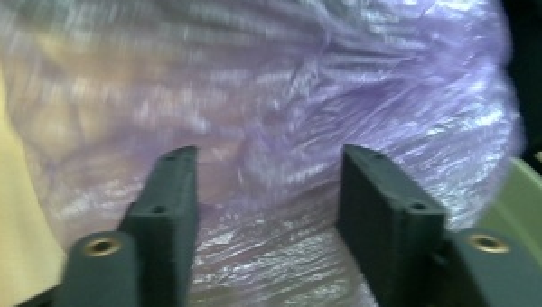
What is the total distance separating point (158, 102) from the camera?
0.420 feet

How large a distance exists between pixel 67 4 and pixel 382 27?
10.1cm

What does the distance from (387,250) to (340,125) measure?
55 mm

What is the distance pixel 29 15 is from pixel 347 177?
0.117 meters

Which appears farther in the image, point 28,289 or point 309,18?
point 28,289

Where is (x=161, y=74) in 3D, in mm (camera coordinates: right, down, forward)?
(-36, -26, 127)

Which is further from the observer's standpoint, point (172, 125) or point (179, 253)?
point (172, 125)

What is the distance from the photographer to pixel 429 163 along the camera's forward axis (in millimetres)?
126

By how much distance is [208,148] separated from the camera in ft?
0.403

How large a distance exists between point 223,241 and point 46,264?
0.629 feet

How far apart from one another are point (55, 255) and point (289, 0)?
23.3 centimetres

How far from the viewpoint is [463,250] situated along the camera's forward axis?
6.8 centimetres

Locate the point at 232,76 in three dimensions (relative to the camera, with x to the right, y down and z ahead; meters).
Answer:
(-0.013, -0.025, 0.125)

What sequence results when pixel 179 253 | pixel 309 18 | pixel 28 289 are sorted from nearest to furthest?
pixel 179 253 → pixel 309 18 → pixel 28 289

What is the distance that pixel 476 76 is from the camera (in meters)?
0.139

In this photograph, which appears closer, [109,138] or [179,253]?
[179,253]

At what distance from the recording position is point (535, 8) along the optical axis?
1.681 m

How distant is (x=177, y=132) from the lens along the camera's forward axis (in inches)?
4.97

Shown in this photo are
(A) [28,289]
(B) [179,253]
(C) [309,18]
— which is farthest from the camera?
(A) [28,289]

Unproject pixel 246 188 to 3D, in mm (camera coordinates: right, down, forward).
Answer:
(-8, 11, 120)

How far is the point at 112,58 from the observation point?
12.7cm

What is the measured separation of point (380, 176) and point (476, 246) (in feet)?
0.078

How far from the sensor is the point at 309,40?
119 mm
